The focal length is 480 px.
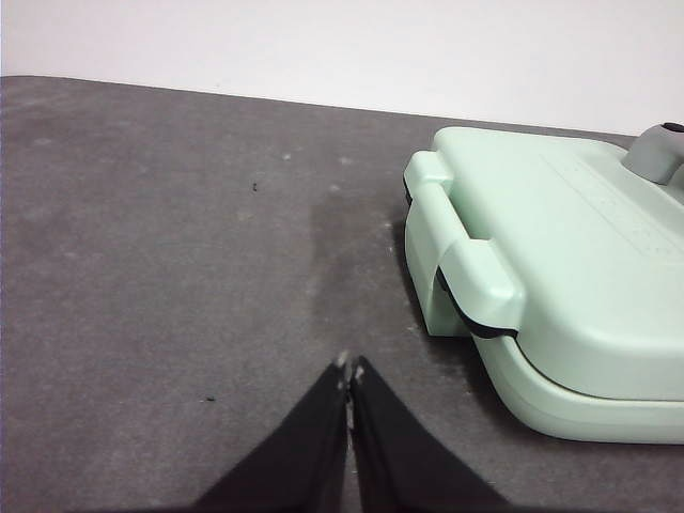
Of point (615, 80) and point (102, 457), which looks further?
point (615, 80)

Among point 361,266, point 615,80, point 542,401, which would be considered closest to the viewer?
point 542,401

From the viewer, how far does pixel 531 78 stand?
0.704 metres

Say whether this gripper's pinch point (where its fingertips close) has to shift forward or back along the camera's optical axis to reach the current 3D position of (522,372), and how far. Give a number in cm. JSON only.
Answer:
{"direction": "forward", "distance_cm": 8.8}

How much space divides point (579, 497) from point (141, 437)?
20.7 cm

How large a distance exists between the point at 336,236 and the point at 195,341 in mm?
154

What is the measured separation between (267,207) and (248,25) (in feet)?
1.096

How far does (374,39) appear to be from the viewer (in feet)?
2.140

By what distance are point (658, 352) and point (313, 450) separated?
0.172m

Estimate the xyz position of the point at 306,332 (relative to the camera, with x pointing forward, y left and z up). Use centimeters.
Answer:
(29.7, 2.7, -4.7)

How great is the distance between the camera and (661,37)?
0.687 meters

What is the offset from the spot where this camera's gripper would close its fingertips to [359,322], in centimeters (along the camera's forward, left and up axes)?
(17.9, -0.6, -1.5)

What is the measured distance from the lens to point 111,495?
0.664 ft

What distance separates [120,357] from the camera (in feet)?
0.864

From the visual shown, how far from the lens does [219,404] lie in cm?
24.6

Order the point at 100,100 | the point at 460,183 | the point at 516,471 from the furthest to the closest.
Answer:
the point at 100,100 > the point at 460,183 > the point at 516,471

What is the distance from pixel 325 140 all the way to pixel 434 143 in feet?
0.732

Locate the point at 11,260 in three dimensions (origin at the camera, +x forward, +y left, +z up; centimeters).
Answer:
(31.9, 22.2, -0.2)

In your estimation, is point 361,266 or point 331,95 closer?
point 361,266

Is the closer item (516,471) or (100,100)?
(516,471)

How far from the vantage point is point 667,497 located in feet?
0.772

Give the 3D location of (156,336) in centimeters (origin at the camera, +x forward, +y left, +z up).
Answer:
(27.9, 11.1, -4.6)

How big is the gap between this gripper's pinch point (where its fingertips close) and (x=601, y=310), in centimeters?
12.9

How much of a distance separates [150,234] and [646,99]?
73.9 cm

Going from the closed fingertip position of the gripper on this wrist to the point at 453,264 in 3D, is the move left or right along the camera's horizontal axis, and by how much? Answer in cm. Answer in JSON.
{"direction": "right", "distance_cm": 5.4}

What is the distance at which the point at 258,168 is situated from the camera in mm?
486

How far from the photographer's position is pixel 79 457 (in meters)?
0.214
